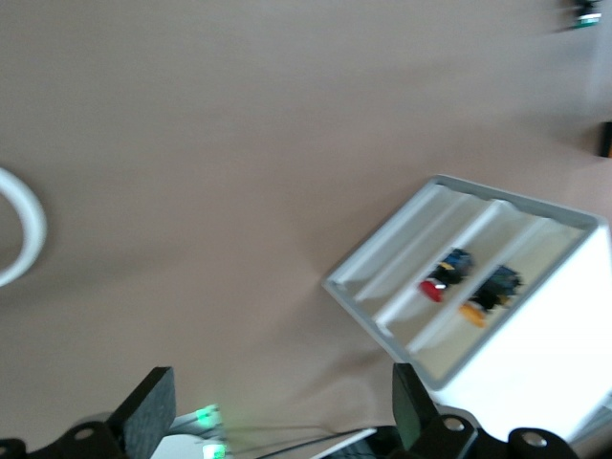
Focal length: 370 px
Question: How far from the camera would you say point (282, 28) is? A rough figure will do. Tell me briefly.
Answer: 0.48 m or so.

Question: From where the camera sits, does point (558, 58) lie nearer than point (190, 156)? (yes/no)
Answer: No.

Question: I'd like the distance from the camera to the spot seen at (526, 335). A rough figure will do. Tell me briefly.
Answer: Depth: 0.43 m.

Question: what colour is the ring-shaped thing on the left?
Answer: it's white.

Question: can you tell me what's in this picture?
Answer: a blurry view past black gripper jaws of a pale, divided tray holding two small dark items with red and orange ends, on a brownish surface with part of a white ring at the left.

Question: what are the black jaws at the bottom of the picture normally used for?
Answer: gripping and picking things up

